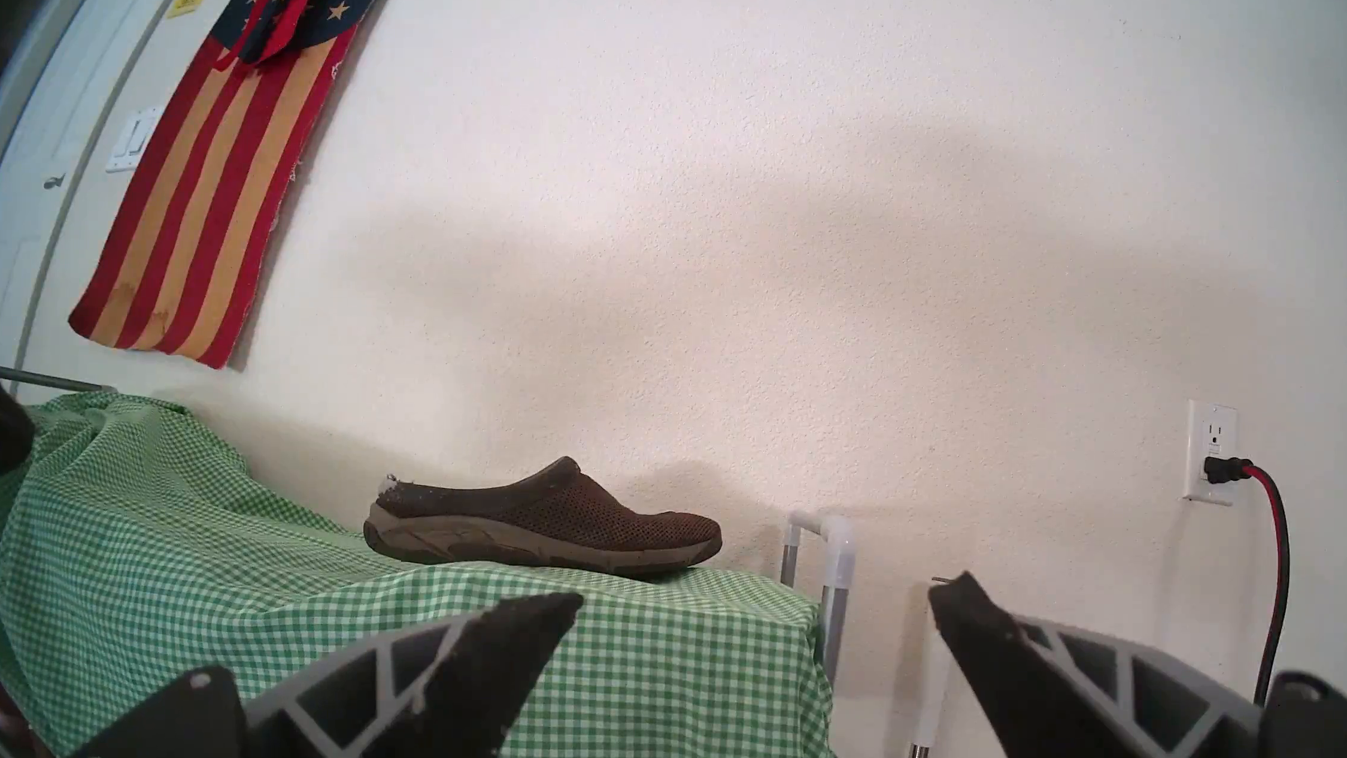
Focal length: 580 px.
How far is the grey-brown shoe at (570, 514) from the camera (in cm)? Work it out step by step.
Physical size ≈ 25.0 cm
Opposite edges: (374, 502), (716, 523)
Size in pixels = √((716 − 374)² + (523 − 502)²) = 343 px
Distance from the camera = focal length × physical size / size in pixels = 580 × 25.0 / 343 = 42.3 cm
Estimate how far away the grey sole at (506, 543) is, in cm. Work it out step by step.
Physical size ≈ 23.3 cm
Opposite edges: (364, 530), (700, 561)
Size in pixels = √((700 − 364)² + (561 − 530)²) = 337 px
Distance from the camera = focal length × physical size / size in pixels = 580 × 23.3 / 337 = 40.1 cm
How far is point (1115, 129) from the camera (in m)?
0.653
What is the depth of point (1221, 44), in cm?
67.7
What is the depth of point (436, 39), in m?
0.669
